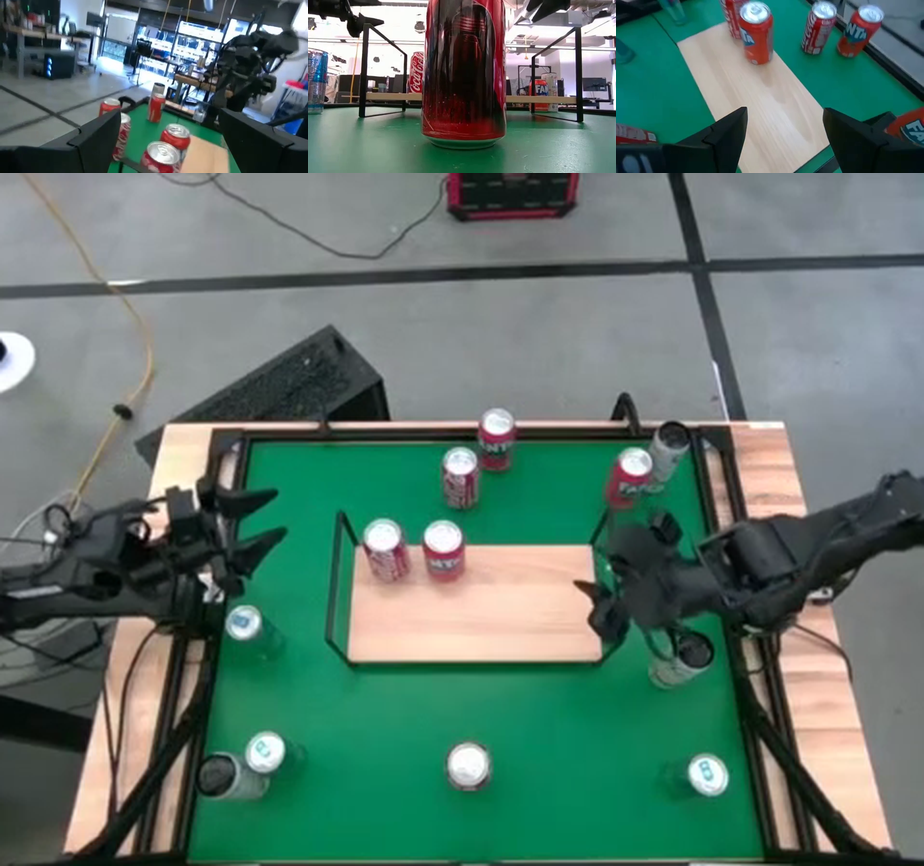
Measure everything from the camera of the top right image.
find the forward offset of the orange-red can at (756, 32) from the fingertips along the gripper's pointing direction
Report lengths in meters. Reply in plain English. The forward distance from the fingertips along the gripper's pointing direction to the orange-red can at (756, 32) is 0.197 meters.
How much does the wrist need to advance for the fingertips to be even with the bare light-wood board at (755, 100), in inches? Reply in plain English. The gripper's remaining advance to be level with the bare light-wood board at (755, 100) is 8.1 inches.
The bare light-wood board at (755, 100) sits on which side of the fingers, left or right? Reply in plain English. Aligning the TCP with the bare light-wood board at (755, 100) requires a shift to the left.
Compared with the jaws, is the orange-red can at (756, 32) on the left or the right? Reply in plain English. With the gripper as reference, the orange-red can at (756, 32) sits to the left.
